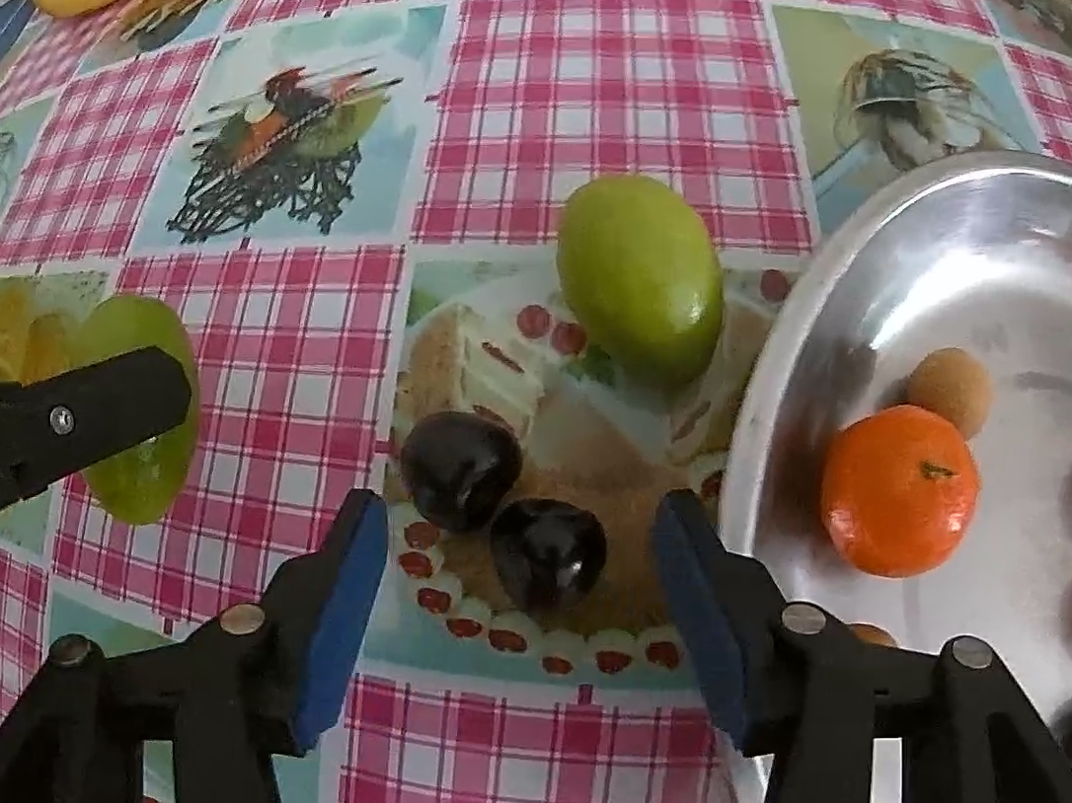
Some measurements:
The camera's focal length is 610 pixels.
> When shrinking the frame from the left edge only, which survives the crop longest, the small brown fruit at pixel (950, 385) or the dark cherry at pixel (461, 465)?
the small brown fruit
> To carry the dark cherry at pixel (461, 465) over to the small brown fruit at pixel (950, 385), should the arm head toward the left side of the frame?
no
